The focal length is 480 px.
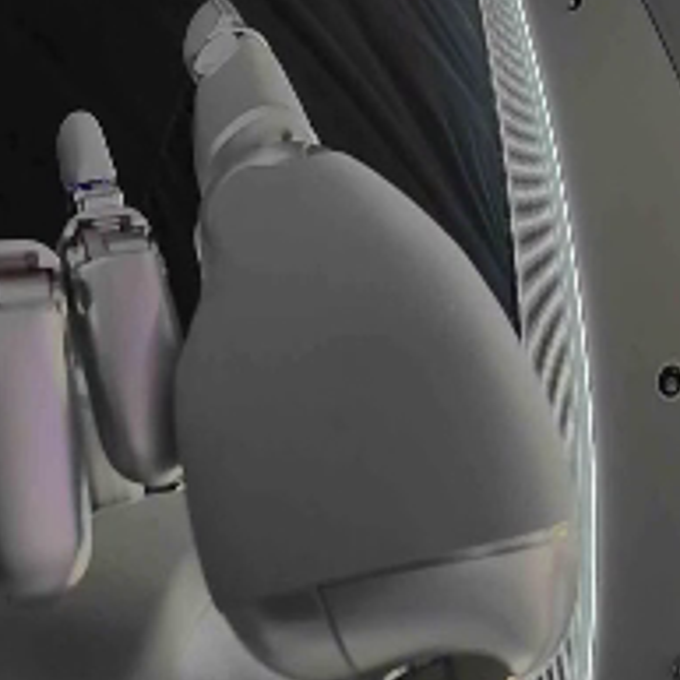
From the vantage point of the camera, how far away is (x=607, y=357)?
3.996 ft

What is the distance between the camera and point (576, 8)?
5.434 ft

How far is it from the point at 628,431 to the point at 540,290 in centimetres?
42.8

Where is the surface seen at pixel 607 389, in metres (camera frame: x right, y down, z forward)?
(0.704, 0.127, 1.192)

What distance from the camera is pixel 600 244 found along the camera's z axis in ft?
4.353

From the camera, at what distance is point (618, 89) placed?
1427 mm

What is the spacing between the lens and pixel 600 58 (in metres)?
1.513

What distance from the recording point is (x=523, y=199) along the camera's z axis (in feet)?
5.108

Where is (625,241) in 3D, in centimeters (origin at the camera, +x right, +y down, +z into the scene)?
(83.5, -18.5, 127.5)

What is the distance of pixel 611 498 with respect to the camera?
1.120 m

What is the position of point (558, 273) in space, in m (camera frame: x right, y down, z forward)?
(0.663, -0.135, 1.388)

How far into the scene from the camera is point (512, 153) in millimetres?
1654

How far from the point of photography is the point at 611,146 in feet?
4.564
